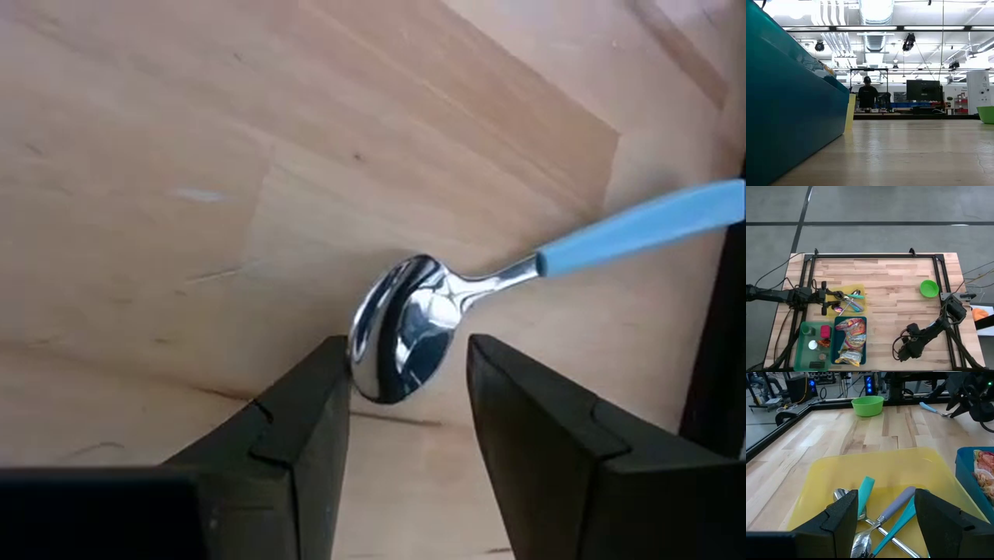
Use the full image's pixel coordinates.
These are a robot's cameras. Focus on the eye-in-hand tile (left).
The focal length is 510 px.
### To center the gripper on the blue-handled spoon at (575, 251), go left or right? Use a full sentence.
The lateral correction needed for the blue-handled spoon at (575, 251) is to the right.

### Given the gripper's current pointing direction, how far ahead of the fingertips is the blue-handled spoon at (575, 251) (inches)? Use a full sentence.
In the gripper's forward direction, the gap from the tips to the blue-handled spoon at (575, 251) measures 2.0 inches.

